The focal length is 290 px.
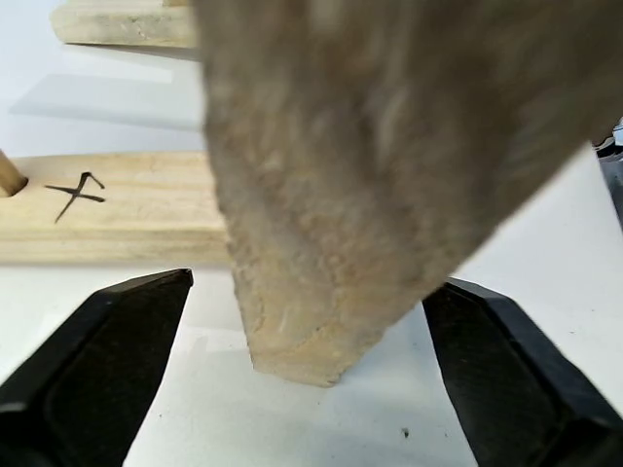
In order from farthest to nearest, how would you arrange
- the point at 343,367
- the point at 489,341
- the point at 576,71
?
the point at 343,367, the point at 489,341, the point at 576,71

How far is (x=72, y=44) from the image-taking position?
0.223m

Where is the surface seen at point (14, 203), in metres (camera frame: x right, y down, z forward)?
(-0.109, -0.019, 0.108)

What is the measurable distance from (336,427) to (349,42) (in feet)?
0.326

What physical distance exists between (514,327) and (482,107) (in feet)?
0.148

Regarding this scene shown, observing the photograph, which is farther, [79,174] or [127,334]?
[79,174]

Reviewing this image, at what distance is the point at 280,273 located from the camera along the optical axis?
62 millimetres

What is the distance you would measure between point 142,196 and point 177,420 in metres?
0.079

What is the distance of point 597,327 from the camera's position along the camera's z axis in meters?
0.111

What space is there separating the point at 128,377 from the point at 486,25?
0.287ft

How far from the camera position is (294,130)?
4.3 cm

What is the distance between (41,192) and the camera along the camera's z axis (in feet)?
0.363

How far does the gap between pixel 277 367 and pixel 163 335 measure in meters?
0.038

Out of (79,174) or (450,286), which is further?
(79,174)

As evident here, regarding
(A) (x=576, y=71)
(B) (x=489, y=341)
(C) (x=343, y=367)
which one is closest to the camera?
(A) (x=576, y=71)

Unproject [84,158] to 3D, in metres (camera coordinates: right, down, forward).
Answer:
(-0.092, -0.039, 0.120)

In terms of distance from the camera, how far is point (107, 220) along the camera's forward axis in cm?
10.4

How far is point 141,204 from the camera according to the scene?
0.108 metres

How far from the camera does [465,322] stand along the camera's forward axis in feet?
0.232

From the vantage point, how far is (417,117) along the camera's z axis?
3.9 centimetres

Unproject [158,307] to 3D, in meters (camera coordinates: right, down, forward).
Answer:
(-0.040, 0.014, 0.078)

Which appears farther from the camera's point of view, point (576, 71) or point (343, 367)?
point (343, 367)

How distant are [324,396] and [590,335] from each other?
0.334ft
